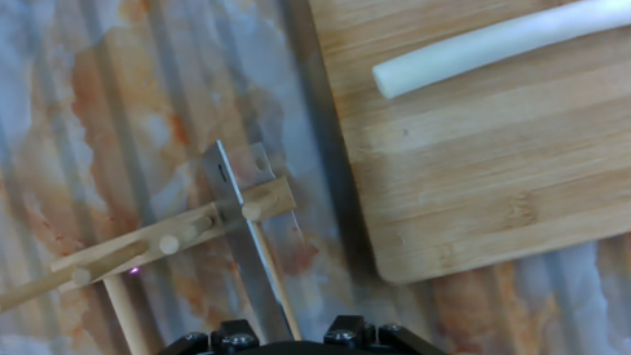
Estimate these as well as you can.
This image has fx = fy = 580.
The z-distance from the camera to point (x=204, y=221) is 13.9 inches.
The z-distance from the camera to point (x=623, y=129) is 13.8 inches.
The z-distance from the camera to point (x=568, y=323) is 14.8 inches.
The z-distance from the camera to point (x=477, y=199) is 14.0 inches.
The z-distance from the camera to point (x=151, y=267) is 14.9 inches.
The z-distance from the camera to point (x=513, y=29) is 13.0 inches.
